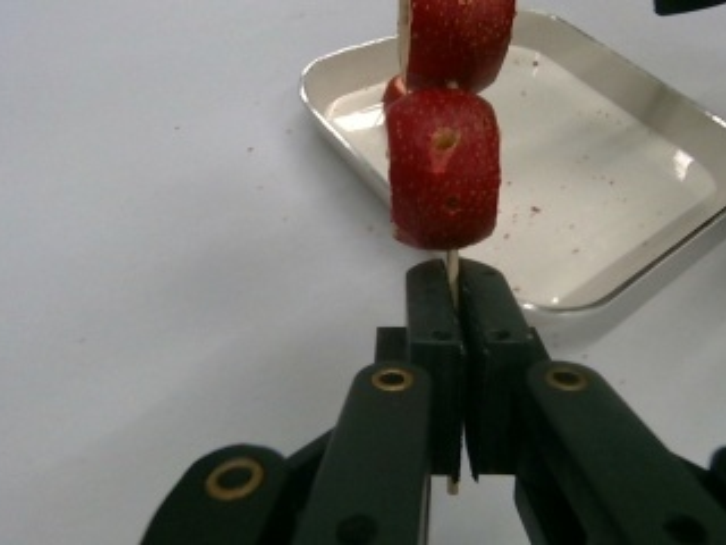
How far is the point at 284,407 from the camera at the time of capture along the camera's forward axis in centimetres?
13.8

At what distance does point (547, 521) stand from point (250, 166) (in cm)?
16.7

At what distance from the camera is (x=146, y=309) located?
0.155 meters

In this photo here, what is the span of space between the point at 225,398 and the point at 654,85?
22.4cm

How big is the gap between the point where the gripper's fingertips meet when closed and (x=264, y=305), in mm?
67

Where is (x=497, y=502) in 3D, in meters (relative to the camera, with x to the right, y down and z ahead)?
(0.035, 0.060, 0.125)

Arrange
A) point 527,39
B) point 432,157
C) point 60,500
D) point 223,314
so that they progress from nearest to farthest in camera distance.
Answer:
point 432,157 < point 60,500 < point 223,314 < point 527,39

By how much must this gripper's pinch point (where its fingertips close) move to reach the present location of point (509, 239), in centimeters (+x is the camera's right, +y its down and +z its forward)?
(3.5, -1.9, 6.3)

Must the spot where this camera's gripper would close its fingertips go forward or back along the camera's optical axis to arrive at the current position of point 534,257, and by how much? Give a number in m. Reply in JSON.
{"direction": "forward", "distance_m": 0.058}

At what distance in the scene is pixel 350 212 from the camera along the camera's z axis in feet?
0.599

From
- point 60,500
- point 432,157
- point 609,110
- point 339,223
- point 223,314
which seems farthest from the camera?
point 609,110

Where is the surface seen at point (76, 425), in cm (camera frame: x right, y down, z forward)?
(-7.4, 4.0, 13.3)

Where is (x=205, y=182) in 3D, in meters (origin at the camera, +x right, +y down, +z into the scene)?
(-0.058, -0.033, 0.188)

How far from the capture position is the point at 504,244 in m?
0.174

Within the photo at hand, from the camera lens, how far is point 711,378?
0.148 meters

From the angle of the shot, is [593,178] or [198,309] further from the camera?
[593,178]

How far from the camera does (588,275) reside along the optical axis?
0.549 feet

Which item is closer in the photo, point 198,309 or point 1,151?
point 198,309

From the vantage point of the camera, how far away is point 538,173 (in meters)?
0.197

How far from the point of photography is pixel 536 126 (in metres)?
0.216

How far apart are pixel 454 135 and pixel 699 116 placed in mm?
193

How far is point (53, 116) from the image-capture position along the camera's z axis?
8.12 inches

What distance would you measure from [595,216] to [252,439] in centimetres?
14.6

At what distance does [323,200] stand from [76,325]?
0.291 feet

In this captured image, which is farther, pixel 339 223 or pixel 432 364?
pixel 339 223

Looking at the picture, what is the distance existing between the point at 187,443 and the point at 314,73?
5.84 inches

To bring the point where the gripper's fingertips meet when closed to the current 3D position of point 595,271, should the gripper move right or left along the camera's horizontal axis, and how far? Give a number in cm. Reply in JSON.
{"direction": "right", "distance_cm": 6.4}
